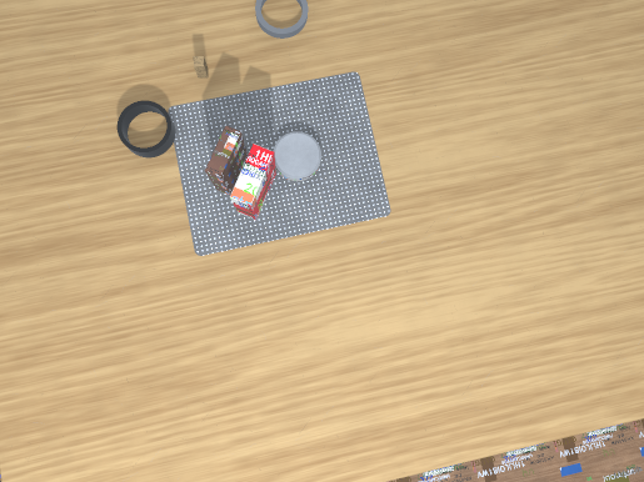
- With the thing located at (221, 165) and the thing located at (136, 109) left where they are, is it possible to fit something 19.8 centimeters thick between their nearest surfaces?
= nope
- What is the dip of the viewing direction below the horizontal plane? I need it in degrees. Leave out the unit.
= 85
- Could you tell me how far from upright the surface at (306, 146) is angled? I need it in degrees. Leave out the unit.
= 89
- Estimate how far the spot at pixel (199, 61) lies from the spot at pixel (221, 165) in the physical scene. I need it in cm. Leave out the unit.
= 24.7
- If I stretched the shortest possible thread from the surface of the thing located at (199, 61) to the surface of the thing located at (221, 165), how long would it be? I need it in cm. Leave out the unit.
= 14.3
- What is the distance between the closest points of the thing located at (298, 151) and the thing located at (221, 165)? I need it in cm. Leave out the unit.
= 4.5
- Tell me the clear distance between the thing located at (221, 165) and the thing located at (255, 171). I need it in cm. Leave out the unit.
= 2.5
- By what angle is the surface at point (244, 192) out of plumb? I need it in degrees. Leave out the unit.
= 89
